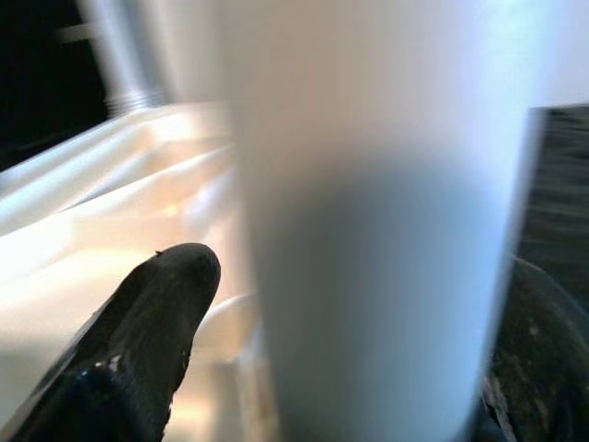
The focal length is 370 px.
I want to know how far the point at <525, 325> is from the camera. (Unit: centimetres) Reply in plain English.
From where the picture was taken, the point at <525, 325> is about 6.6 cm away.
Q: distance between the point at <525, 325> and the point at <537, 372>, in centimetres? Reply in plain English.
The segment joining the point at <525, 325> and the point at <537, 372> has a length of 0.8 cm.
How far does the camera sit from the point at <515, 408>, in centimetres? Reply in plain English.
The point at <515, 408> is at a depth of 6.8 cm.
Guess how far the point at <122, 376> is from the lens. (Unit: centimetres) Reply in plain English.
The point at <122, 376> appears at a camera distance of 5.9 cm.
